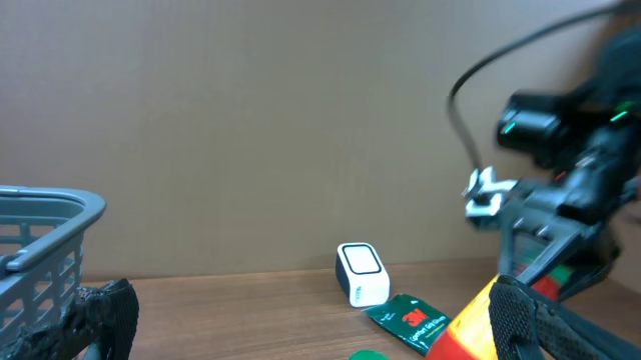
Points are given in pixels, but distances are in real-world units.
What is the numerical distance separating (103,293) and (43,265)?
0.25 metres

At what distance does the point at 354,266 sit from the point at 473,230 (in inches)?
16.04

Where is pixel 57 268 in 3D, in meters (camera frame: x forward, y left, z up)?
(0.285, 0.234, -0.078)

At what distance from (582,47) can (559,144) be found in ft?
2.29

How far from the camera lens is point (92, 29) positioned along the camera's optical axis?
0.54m

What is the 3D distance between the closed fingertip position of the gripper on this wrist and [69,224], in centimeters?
29.9

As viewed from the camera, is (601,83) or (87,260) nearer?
(601,83)

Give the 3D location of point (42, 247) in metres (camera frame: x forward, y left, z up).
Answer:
(0.249, 0.216, -0.052)

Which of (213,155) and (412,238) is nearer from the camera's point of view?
(213,155)

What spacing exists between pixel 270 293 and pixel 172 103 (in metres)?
0.42

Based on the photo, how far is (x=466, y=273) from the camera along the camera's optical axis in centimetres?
83.0

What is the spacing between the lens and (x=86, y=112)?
22.39 inches

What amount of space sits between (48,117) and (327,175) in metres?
0.52

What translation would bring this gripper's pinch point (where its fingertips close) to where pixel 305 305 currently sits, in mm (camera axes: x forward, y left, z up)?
(554, 30, -215)

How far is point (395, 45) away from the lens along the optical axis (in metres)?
0.68

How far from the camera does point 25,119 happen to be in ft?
1.80

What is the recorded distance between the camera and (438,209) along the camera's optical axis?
0.83m

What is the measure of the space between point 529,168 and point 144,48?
946 mm

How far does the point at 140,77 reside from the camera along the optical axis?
57.4cm

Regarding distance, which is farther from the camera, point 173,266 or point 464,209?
point 464,209

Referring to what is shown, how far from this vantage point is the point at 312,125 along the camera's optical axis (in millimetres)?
684

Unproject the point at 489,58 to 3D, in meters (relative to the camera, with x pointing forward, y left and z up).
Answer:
(0.730, -0.380, 0.278)

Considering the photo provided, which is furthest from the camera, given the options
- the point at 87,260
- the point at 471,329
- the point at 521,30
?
the point at 521,30

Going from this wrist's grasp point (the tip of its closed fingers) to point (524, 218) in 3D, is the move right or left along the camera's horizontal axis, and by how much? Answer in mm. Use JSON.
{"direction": "right", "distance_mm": 180}

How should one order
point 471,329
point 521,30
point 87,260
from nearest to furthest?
point 471,329 < point 87,260 < point 521,30

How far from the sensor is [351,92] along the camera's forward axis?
68.5 centimetres

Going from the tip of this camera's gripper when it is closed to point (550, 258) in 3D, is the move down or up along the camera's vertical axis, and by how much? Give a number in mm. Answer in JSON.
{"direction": "down", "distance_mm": 28}
